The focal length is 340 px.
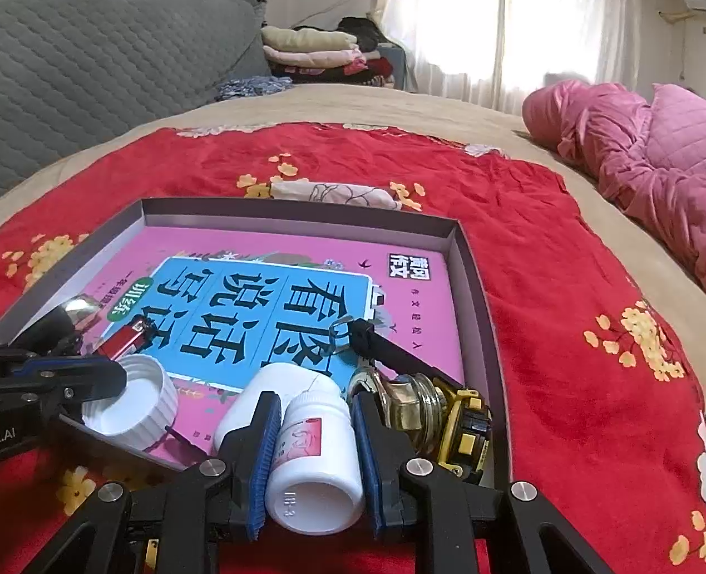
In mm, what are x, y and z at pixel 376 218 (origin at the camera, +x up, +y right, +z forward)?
(56, 20, 278)

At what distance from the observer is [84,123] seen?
61.3 cm

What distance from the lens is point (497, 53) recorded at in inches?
77.14

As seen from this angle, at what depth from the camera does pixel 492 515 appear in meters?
0.063

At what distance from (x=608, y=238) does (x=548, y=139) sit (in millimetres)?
564

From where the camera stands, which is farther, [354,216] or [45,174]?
[45,174]

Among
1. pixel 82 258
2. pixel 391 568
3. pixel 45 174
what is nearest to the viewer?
pixel 391 568

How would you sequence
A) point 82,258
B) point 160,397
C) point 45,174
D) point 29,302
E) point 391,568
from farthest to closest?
point 45,174
point 82,258
point 29,302
point 160,397
point 391,568

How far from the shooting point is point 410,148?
521mm

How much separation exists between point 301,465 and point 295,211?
23.5cm

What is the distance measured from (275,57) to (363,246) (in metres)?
1.771

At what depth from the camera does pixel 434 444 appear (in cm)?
11.5

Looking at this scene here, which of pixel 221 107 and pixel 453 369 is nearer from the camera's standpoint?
pixel 453 369

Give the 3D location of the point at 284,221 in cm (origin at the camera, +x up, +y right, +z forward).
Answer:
(5.7, -5.8, 28.7)

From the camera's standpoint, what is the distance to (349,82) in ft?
5.296

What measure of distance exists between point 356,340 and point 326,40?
1.866 m

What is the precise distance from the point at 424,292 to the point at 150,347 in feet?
0.598

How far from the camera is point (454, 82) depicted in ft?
7.377

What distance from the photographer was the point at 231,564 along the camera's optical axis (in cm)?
9.7

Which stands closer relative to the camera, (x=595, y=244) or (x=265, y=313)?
(x=265, y=313)

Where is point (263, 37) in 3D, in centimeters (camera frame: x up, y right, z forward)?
(136.2, -43.2, 144.8)

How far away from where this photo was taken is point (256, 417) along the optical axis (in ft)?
0.313

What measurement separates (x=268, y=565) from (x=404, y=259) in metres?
0.226
